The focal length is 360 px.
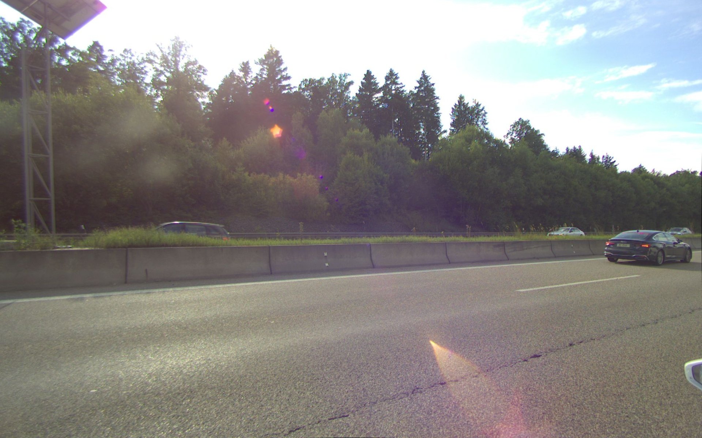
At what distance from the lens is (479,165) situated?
1855 inches

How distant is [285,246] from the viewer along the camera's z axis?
10729mm

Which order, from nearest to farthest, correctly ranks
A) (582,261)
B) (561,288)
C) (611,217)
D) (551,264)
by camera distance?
(561,288)
(551,264)
(582,261)
(611,217)

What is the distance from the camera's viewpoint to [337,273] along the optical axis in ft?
33.3

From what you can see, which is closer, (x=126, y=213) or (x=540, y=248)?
(x=540, y=248)

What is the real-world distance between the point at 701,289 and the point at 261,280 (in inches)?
405

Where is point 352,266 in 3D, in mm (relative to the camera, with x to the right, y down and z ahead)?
(-41, 1398, 11638)

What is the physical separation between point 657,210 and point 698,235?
5769 cm

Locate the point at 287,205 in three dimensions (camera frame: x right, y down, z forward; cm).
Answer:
(-692, -160, 3748)

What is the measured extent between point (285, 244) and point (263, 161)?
45.3 m

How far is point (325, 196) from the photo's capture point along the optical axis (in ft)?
133

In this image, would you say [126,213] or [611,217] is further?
[611,217]

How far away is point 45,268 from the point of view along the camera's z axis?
25.8 feet

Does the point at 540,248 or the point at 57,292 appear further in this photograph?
the point at 540,248

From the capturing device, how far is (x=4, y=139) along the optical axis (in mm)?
23376

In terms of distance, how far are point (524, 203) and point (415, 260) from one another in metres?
44.3

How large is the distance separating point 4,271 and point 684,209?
108018mm

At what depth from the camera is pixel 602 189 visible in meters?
60.4

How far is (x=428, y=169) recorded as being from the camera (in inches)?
1772

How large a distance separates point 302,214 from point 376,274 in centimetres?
2737

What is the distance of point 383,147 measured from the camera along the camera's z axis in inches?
1755

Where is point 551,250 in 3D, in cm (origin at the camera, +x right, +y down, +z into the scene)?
(965, 134, 1754)

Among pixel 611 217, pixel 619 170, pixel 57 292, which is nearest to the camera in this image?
pixel 57 292
